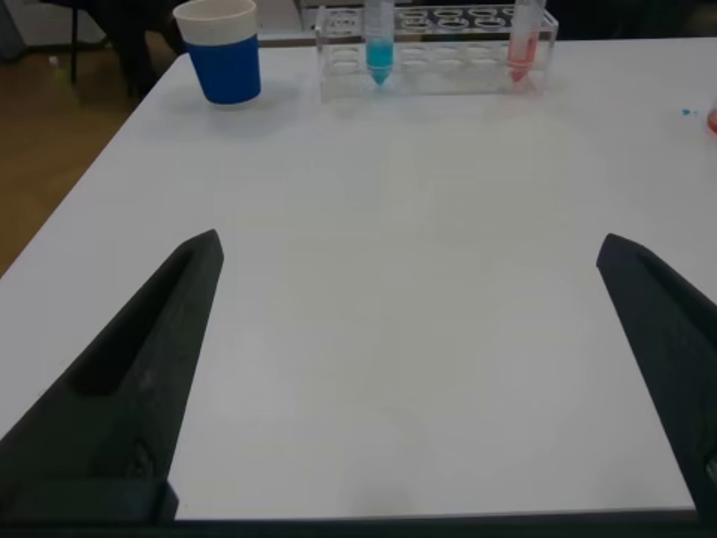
Looking at the spot at pixel (47, 174) and the red tube at (522, 36), the camera sits closer to the red tube at (522, 36).
The spot at pixel (520, 396) has a depth from the camera of ten inches.
Going straight from the blue tube at (380, 39) to the red tube at (522, 36) covers six inches.
